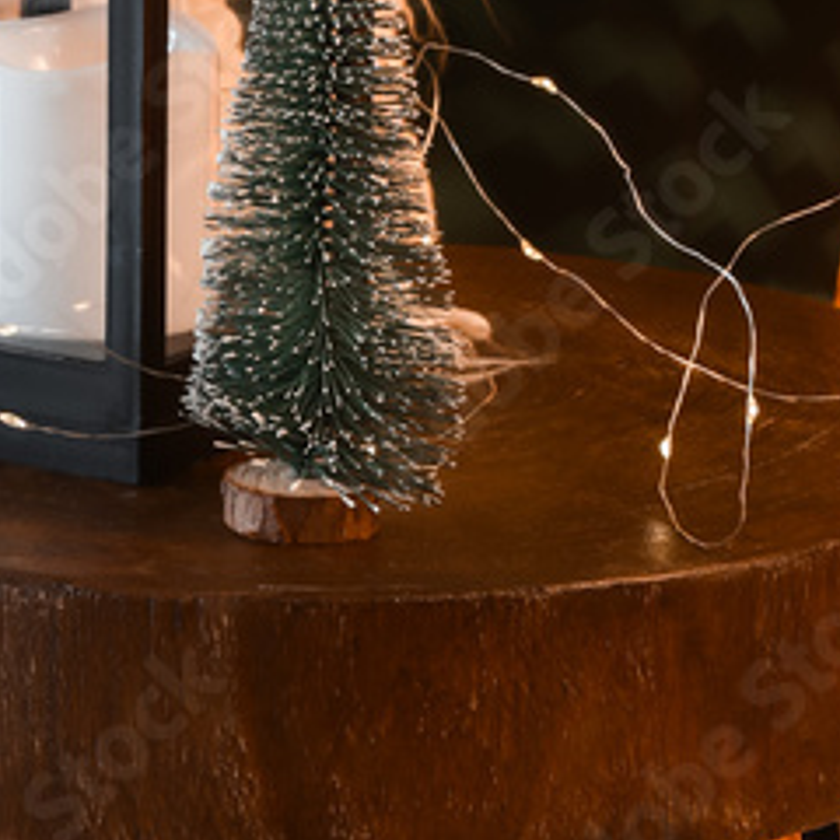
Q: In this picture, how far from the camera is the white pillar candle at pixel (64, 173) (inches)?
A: around 51.5 inches
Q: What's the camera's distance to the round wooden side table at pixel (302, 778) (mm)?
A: around 1206 millimetres
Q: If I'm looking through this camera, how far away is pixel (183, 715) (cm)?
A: around 120.4 centimetres
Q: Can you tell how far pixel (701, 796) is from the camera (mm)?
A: around 1228 millimetres
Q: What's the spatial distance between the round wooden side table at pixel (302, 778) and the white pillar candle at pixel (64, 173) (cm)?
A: around 18.7 centimetres
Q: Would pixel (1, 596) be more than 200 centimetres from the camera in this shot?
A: no
